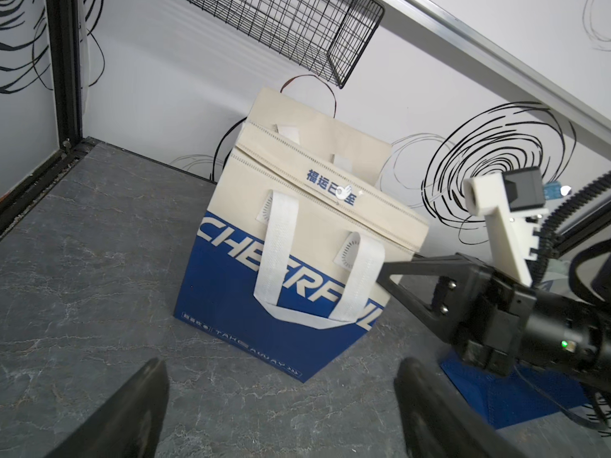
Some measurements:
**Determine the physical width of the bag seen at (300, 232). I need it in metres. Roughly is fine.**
0.19

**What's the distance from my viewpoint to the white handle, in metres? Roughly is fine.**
0.25

